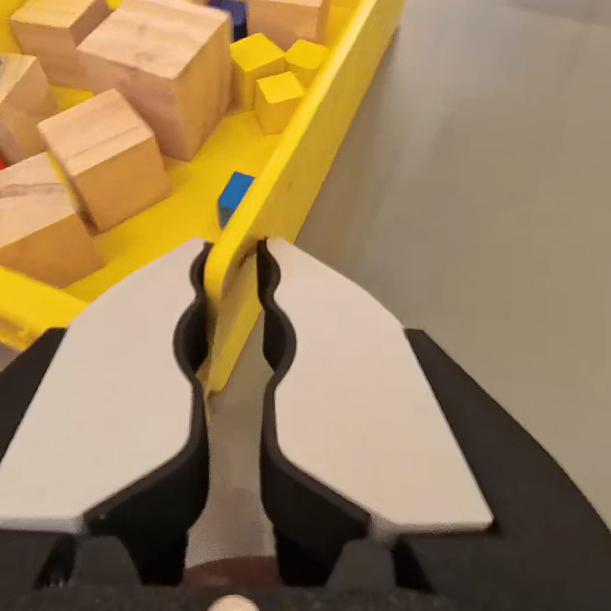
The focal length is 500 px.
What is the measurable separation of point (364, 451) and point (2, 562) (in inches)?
1.89

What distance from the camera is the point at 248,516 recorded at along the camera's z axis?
0.567ft

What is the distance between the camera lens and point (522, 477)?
0.245 feet

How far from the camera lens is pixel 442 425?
0.080 meters

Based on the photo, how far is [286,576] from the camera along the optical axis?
0.164 meters

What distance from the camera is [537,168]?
25.8 cm

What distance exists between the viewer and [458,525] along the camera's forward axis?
68 millimetres

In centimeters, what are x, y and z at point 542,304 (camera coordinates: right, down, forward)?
(9.3, -0.2, 22.0)

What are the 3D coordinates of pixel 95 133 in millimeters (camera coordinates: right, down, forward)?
(-90, -73, 199)

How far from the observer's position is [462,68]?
294mm

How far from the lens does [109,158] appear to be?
19.4 centimetres

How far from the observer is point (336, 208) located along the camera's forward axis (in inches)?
9.46

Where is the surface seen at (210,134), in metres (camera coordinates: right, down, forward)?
(-0.051, -0.090, 0.252)
